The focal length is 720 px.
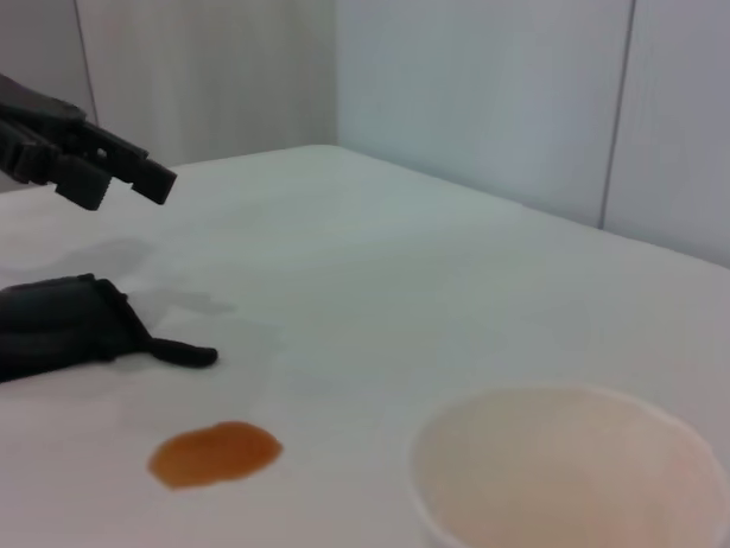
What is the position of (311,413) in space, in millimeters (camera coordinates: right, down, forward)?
(-24, 63, 323)

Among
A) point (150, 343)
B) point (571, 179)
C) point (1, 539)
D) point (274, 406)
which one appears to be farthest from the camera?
point (571, 179)

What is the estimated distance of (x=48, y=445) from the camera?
0.30 metres

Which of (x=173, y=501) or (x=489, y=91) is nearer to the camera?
(x=173, y=501)

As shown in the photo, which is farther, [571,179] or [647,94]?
[571,179]

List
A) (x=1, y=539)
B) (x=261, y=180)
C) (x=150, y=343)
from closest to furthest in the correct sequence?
(x=1, y=539) → (x=150, y=343) → (x=261, y=180)

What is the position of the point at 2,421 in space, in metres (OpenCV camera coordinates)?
(-0.159, 0.065, 0.322)

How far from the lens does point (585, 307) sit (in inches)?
16.49

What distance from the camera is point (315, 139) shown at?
1056mm

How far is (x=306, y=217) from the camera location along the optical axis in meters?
0.58

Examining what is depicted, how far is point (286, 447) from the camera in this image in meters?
0.30

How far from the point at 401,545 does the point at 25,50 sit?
1.50 meters

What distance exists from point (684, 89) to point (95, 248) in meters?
0.42

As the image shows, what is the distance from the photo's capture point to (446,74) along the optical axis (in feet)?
2.14

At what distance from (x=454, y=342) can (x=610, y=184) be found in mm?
227

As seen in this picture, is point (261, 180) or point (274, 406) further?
point (261, 180)

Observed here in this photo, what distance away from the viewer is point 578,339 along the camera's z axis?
38.4cm

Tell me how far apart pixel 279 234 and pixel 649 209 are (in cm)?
26.9

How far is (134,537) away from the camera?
0.25 meters

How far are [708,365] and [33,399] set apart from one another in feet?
1.06

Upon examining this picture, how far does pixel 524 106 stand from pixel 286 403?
14.20 inches

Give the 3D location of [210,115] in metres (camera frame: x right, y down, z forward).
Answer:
(-0.271, -0.279, 1.279)

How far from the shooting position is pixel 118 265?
49.0 centimetres
